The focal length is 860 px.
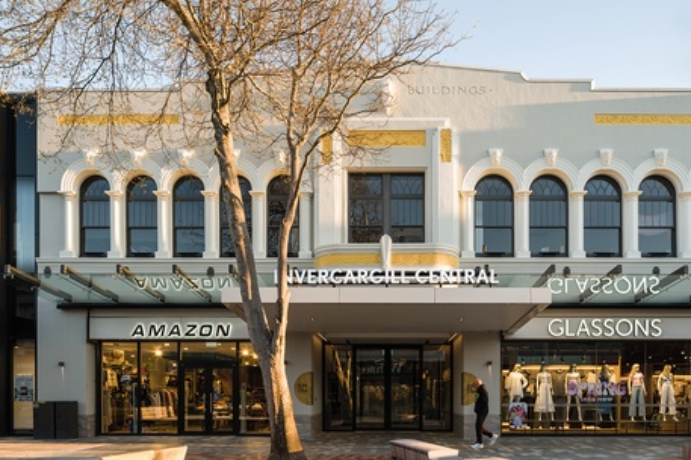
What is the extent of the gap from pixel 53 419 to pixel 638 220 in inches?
635

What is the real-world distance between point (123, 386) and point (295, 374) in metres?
4.73

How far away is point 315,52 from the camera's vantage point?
14.9 m

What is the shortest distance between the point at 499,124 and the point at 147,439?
40.0 feet

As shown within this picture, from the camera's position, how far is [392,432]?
23.5m

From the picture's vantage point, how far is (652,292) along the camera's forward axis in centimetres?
2125

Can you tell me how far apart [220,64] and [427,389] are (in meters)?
13.0

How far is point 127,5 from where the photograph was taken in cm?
1448

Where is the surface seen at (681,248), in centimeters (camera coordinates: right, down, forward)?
(891, 50, 2245)

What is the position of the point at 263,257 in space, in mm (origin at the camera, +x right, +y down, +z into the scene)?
(-2146, 735, 22738)

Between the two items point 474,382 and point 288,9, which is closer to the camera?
point 288,9

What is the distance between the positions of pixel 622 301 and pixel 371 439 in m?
7.33

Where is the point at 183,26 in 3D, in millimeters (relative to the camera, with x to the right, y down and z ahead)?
(-2864, -3606, 15265)

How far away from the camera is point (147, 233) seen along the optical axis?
76.9 ft

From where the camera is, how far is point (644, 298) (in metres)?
21.8

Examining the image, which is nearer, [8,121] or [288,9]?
[288,9]

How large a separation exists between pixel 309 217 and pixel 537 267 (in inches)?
243

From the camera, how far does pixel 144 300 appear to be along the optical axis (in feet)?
74.2

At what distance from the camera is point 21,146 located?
933 inches

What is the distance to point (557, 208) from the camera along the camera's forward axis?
2296 cm

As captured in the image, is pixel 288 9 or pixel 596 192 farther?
pixel 596 192
